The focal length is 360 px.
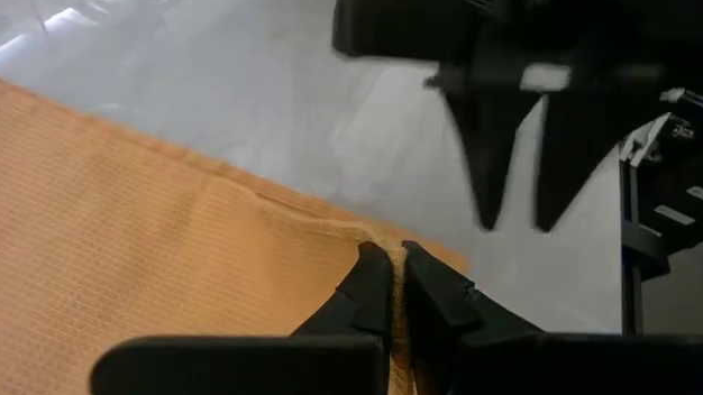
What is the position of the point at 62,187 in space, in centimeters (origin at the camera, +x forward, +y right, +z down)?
(21.4, -17.0, -0.6)

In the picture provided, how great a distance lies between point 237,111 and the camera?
27.1 cm

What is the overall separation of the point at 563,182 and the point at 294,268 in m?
0.149

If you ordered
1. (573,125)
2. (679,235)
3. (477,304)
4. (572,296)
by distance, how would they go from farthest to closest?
1. (679,235)
2. (572,296)
3. (573,125)
4. (477,304)

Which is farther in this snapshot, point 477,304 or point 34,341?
point 34,341

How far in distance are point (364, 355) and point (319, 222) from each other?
193 mm

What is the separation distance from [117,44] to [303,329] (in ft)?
1.050

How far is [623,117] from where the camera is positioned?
15.6cm

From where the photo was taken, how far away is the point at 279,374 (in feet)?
0.117

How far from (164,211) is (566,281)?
0.866 ft

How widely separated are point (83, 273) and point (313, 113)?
0.180 m

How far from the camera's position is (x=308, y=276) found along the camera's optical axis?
0.210 metres

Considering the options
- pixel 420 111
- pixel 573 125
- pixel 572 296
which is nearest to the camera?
pixel 573 125

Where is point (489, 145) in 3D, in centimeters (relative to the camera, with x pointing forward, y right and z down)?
(16.0, 6.1, -2.3)

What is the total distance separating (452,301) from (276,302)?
149 mm

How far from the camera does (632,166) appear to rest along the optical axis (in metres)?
0.339

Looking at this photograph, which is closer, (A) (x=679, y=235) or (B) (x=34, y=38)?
(B) (x=34, y=38)

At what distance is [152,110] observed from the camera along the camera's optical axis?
0.257m

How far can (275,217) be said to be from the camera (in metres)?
0.228

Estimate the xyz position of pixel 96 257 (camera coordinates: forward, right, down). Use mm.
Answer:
(195, -137, 32)

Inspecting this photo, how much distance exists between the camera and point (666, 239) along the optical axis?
1.697 ft

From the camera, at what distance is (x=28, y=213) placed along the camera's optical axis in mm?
202

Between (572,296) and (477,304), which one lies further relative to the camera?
(572,296)
